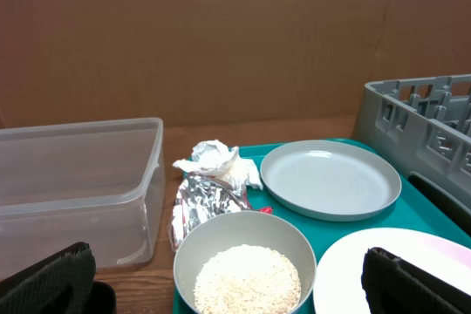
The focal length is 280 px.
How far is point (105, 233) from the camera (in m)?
0.269
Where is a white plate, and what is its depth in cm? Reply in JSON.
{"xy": [330, 180], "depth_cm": 41.4}
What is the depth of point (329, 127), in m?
0.581
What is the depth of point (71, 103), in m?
0.598
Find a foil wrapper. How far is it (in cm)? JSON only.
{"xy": [208, 199], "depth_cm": 32.4}
